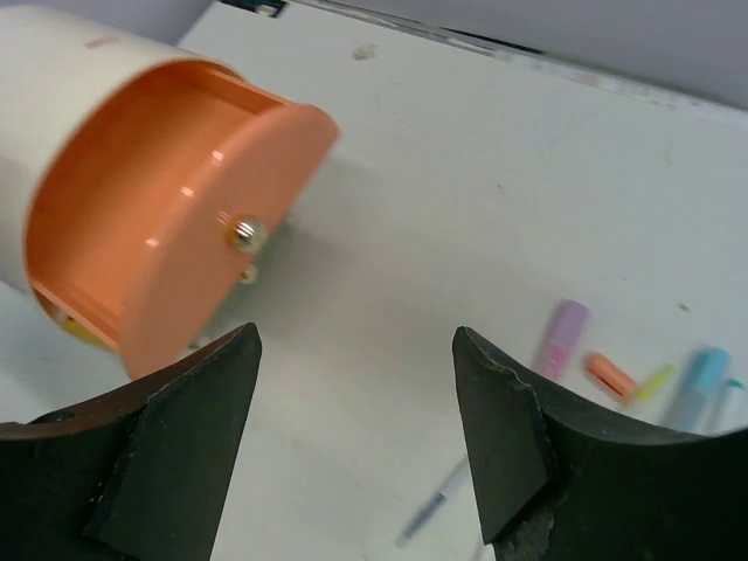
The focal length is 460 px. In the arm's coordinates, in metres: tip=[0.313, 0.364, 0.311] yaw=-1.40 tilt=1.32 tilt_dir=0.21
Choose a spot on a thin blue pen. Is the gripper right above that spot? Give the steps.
Thin blue pen: pixel (461, 472)
Spot straight below the gripper: (422, 439)
Offset right in the picture ≈ 0.032 m
Offset up in the picture ≈ -0.028 m
Picture right, in the arm's axes = (cos(yaw), sin(yaw)) = (cos(-1.40), sin(-1.40)) = (0.170, -0.985)
Picture up, in the arm's axes = (-sin(yaw), cos(yaw)) = (0.985, 0.170)
Move = offset right · picture right + offset up · picture up = 0.032 · (0.170, -0.985) + (-0.028) · (0.985, 0.170) = (-0.022, -0.036) m
New position = tip + move = (0.313, 0.364) + (-0.022, -0.036) = (0.291, 0.328) m
Distance to move = √((-0.022)² + (-0.036)²) = 0.042 m
Lined up (within 0.02 m)? 0.042 ≥ 0.02, so no
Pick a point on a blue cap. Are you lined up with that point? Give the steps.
Blue cap: pixel (710, 362)
Spot straight below the gripper: (422, 439)
Offset right in the picture ≈ 0.245 m
Offset up in the picture ≈ 0.056 m
Picture right, in the arm's axes = (cos(yaw), sin(yaw)) = (cos(-1.40), sin(-1.40)) = (0.170, -0.985)
Picture up, in the arm's axes = (-sin(yaw), cos(yaw)) = (0.985, 0.170)
Move = offset right · picture right + offset up · picture up = 0.245 · (0.170, -0.985) + 0.056 · (0.985, 0.170) = (0.097, -0.232) m
New position = tip + move = (0.313, 0.364) + (0.097, -0.232) = (0.410, 0.132) m
Distance to move = √(0.097² + (-0.232)²) = 0.251 m
Lined up (within 0.02 m)? 0.251 ≥ 0.02, so no
